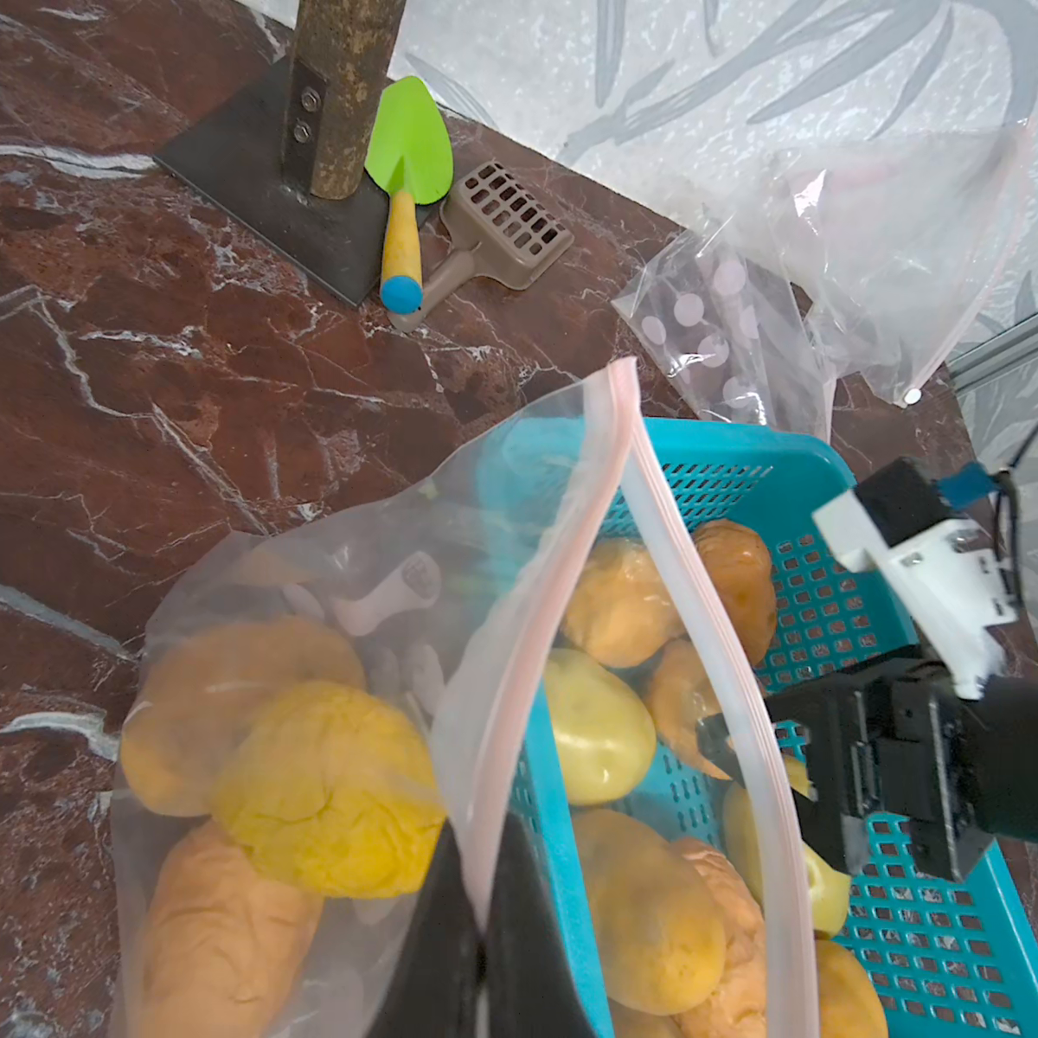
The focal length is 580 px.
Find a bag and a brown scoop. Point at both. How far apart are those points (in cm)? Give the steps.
Bag: pixel (887, 225), depth ≈ 56.0 cm
Brown scoop: pixel (513, 240), depth ≈ 42.9 cm
Offset in the image plane ≈ 37.6 cm
Depth offset = 56.0 - 42.9 = 13.1 cm
Distance = sqrt(offset in the image plane^2 + depth offset^2) = sqrt(37.6^2 + 13.1^2) = 39.8 cm
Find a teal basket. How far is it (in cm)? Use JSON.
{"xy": [939, 938], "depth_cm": 31.2}
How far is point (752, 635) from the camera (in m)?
0.350
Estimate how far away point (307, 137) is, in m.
0.343
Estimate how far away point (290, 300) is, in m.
0.358
